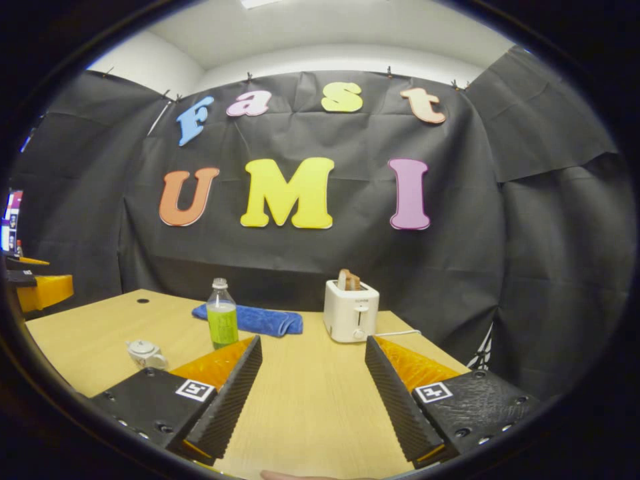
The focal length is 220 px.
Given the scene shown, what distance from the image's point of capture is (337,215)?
0.799 metres

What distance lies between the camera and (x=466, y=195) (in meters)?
0.698

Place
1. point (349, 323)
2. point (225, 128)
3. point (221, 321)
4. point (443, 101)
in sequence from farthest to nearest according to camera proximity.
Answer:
point (225, 128) → point (443, 101) → point (349, 323) → point (221, 321)

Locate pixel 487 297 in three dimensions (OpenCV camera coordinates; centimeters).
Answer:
(68.3, 25.7, 64.9)

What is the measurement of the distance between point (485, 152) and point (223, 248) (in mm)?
1274

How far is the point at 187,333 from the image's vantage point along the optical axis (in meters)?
0.482

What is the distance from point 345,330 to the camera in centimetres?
53.5

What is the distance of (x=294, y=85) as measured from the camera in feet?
3.055

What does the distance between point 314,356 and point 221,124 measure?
4.265ft

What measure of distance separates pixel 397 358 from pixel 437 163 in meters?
0.868

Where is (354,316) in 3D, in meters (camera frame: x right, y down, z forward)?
(0.091, 0.229, 0.532)

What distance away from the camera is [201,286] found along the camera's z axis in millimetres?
845

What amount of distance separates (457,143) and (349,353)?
100.3cm

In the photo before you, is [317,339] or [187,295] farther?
[187,295]

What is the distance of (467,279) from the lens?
2.238 ft

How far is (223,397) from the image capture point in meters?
0.062

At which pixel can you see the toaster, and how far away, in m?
(351,311), 0.533 m
